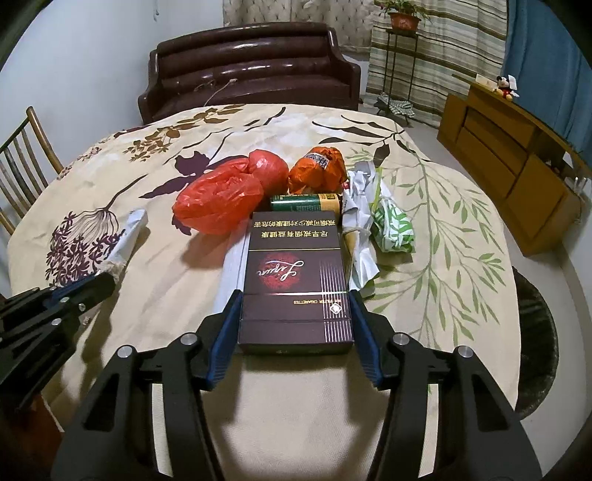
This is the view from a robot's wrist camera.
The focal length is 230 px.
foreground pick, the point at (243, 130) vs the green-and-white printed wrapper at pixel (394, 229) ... green-and-white printed wrapper at pixel (394, 229)
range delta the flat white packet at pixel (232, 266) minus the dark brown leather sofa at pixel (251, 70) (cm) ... -153.3
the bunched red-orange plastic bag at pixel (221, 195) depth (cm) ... 13.6
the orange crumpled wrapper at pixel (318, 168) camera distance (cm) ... 17.0
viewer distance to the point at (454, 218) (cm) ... 17.6
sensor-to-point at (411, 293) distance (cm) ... 13.4
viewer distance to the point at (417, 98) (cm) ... 171.8
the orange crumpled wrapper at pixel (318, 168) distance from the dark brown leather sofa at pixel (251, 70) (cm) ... 217.5
